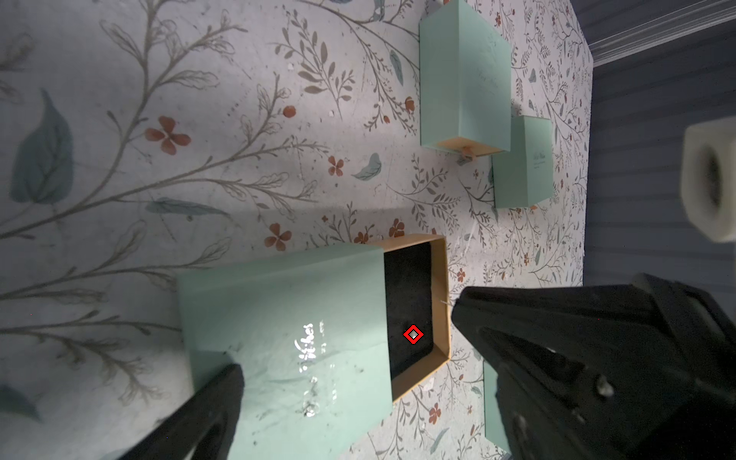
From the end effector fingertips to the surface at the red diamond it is 8.5 centimeters.
